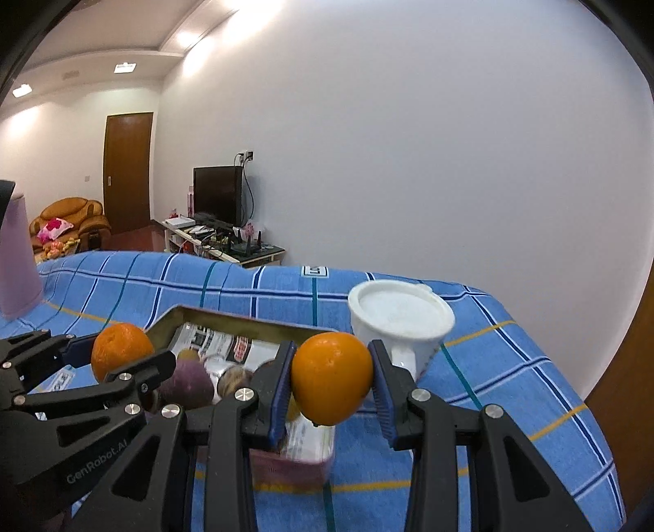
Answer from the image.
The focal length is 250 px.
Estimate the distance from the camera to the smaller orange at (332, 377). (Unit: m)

0.09

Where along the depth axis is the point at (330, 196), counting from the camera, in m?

1.32

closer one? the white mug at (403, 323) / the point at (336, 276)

white mug at (403, 323)

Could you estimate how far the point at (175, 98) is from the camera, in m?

2.29

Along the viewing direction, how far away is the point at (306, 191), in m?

1.41

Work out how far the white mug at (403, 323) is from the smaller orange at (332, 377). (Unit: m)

0.12

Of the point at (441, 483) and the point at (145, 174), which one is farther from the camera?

point at (145, 174)

